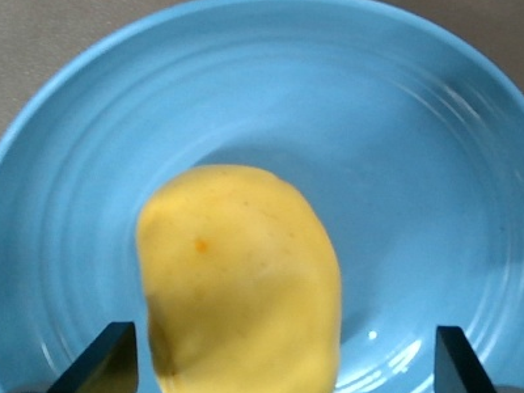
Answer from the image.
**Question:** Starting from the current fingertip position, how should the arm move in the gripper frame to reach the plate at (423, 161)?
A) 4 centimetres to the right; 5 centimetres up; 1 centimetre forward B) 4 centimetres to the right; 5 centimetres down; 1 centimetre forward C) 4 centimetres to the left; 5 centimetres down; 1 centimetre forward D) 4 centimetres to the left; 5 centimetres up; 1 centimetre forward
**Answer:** A

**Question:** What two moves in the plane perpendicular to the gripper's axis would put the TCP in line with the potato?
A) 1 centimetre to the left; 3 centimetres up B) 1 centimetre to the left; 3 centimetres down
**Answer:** A

